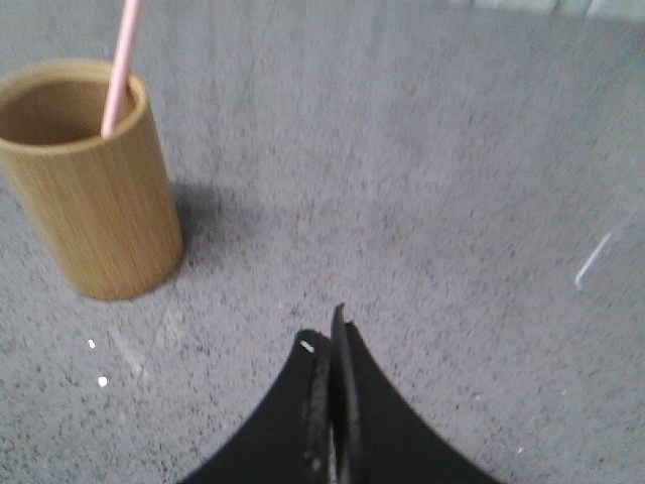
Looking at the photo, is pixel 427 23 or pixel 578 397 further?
pixel 427 23

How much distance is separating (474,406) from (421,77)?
35.1 cm

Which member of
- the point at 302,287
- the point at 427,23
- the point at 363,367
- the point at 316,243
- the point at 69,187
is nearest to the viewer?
the point at 363,367

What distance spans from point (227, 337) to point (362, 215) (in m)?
0.143

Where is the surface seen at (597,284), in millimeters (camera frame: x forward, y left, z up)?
(359, -199, -39)

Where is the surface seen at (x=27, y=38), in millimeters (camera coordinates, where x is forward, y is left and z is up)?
(533, 310, 204)

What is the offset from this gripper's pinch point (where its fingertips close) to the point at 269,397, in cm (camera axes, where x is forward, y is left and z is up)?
(-3.3, 1.1, 0.4)

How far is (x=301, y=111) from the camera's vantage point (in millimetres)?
474

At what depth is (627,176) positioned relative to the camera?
1.434 ft

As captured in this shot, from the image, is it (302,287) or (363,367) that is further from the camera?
(302,287)

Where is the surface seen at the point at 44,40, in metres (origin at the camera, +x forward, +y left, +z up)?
(0.531, 0.291, 0.201)

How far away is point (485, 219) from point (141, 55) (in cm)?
38.3

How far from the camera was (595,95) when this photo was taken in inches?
20.44

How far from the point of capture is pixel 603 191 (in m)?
0.423

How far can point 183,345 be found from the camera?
31.1cm

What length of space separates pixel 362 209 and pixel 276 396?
0.317 metres

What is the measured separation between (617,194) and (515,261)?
130mm

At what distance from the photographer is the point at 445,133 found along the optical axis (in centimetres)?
46.3

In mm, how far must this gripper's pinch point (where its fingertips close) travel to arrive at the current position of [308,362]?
23

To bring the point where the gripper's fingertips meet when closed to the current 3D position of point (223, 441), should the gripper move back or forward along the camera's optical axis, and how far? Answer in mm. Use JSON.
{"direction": "forward", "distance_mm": 159}

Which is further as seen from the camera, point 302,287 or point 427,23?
point 427,23

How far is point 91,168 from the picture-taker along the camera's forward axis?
24.3 centimetres

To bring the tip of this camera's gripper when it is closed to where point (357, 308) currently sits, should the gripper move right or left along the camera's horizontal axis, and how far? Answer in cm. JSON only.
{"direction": "right", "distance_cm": 2.3}

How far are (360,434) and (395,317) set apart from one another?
0.871 ft

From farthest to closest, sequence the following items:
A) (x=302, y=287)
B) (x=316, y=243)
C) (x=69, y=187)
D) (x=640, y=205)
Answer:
(x=640, y=205)
(x=316, y=243)
(x=302, y=287)
(x=69, y=187)

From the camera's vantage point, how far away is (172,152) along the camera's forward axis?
1.398 ft

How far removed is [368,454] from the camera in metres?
0.067
